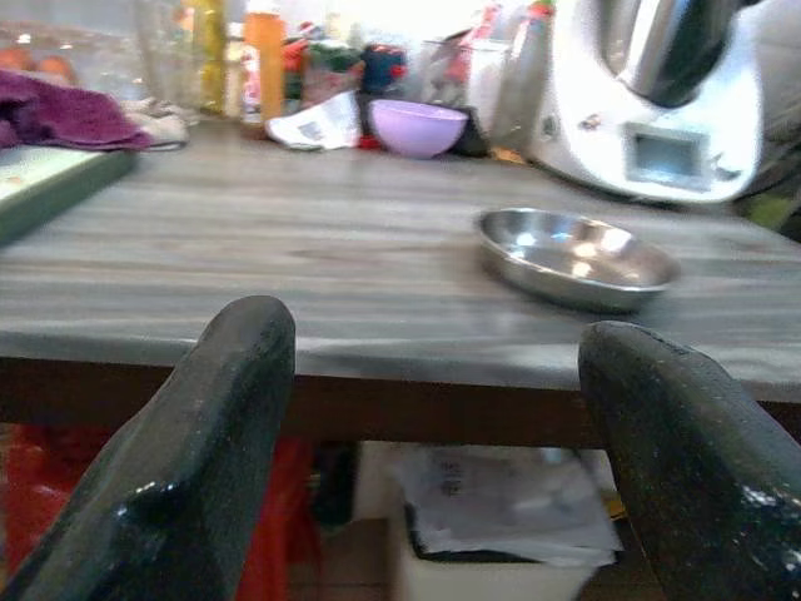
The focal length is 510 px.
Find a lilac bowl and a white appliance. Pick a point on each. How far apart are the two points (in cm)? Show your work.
Lilac bowl: pixel (434, 125), depth ≈ 69.4 cm
White appliance: pixel (621, 128), depth ≈ 67.9 cm
Offset in the image plane ≈ 24.9 cm
Depth offset = 69.4 - 67.9 = 1.5 cm
Straight-line distance = √(offset in the image plane² + depth offset²) = √(24.9² + 1.5²) = 24.9 cm
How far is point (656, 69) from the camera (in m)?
0.683
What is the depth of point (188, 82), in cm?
71.0
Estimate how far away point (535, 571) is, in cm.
74.7
